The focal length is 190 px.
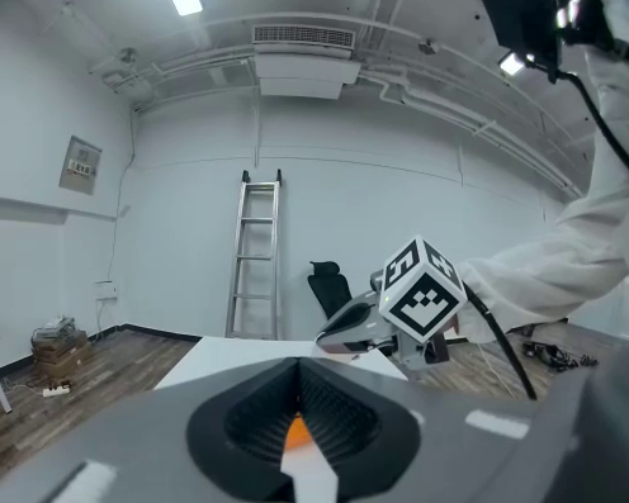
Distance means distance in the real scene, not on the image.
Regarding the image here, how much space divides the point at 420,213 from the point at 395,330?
2.09 meters

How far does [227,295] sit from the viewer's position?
67.85 inches

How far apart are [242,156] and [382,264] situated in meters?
1.77

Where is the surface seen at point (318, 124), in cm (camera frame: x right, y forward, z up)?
(6.6, 184.4, 134.1)

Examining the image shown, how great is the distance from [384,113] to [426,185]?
0.95 metres

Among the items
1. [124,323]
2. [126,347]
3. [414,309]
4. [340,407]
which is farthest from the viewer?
[124,323]

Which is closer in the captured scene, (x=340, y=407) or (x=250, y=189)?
(x=340, y=407)

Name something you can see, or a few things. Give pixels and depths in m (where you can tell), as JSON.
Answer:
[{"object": "orange box", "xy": [297, 432]}, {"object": "ladder", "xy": [252, 256], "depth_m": 1.605}]

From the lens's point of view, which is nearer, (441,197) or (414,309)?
(414,309)

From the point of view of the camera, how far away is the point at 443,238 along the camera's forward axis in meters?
1.96

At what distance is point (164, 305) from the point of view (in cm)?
164.1

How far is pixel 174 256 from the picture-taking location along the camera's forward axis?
65.44 inches

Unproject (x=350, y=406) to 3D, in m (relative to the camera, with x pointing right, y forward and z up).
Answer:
(0.016, 0.065, -0.064)

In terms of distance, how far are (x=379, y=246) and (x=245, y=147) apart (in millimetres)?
1685

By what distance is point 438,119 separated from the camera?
199.1 cm

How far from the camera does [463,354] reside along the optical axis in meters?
1.70

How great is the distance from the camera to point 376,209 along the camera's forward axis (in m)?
1.88

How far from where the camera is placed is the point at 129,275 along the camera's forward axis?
1.58 metres
